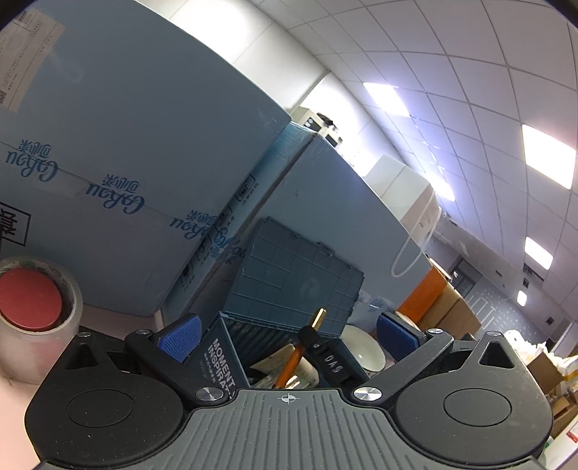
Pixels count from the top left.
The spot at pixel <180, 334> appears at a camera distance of 4 inches.
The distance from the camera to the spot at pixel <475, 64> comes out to 53 inches.
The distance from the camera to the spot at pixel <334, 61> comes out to 120 inches.
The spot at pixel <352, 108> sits 152 inches from the camera.
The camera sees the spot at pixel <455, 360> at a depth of 3 inches.
